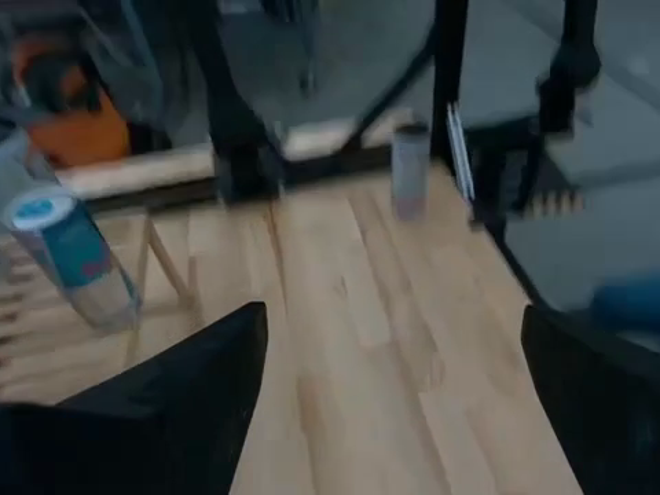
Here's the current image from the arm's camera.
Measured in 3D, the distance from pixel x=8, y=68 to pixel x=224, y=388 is 257.3 cm.
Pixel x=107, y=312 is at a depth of 42.3 cm.
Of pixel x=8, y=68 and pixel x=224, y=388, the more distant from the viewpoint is pixel x=8, y=68.
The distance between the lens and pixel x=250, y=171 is 80.3 cm.
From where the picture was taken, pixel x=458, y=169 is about 78.8 cm away.
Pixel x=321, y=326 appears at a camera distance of 61.7 cm.
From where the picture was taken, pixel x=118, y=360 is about 41.4 cm away.
